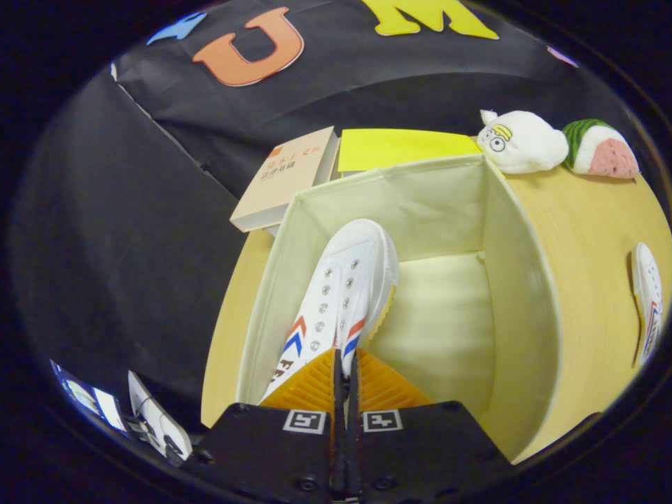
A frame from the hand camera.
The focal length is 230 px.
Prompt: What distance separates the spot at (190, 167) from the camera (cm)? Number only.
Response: 59

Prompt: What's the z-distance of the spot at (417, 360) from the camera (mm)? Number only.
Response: 201

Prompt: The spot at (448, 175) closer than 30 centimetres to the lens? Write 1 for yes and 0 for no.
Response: 1

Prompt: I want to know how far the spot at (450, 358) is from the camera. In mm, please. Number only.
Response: 187

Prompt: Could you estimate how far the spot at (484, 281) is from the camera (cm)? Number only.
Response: 22

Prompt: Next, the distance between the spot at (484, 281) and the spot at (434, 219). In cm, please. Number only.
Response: 11

